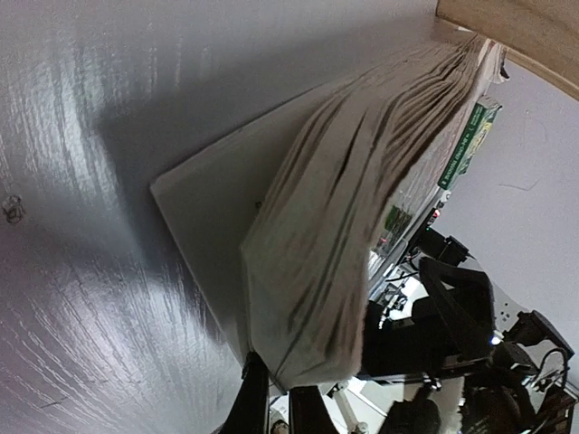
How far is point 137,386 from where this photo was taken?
0.290 ft

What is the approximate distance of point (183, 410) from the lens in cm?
14.4

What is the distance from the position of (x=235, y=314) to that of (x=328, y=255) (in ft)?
0.196

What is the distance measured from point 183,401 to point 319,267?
0.401 feet

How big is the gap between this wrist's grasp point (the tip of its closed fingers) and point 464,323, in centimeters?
12.8

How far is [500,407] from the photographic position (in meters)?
0.172

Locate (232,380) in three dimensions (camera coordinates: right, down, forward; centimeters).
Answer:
(-3.3, 11.5, 18.7)

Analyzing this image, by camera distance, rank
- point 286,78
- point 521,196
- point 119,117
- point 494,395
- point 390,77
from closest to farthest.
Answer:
point 119,117 < point 286,78 < point 390,77 < point 494,395 < point 521,196

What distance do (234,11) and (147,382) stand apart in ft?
0.376

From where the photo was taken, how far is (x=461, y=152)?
51.3 cm

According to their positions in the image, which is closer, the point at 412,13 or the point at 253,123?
the point at 253,123

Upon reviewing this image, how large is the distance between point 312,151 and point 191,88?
0.121ft

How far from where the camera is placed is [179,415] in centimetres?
14.5

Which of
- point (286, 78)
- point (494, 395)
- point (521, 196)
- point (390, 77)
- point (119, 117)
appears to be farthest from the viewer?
point (521, 196)

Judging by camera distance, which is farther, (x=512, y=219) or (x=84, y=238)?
(x=512, y=219)

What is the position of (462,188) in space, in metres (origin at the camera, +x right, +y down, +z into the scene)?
(0.494, -0.064, 0.737)

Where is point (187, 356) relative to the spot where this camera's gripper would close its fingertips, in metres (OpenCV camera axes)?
(-0.036, 0.003, 0.014)

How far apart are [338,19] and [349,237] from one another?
5.2cm

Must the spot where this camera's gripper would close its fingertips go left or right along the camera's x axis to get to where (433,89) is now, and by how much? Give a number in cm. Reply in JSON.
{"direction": "right", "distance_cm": 5.8}

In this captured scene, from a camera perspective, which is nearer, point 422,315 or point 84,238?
point 84,238

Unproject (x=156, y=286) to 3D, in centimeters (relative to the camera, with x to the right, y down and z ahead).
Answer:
(-3.0, 1.8, 6.9)

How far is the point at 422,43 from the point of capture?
0.105 meters

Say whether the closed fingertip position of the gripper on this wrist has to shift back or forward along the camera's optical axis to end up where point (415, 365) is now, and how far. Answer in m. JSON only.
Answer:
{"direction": "forward", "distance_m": 0.102}

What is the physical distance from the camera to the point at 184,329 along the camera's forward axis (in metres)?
0.092

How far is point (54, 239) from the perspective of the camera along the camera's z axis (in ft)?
0.130

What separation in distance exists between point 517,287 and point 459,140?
0.565 meters

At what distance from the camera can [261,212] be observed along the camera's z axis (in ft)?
0.263
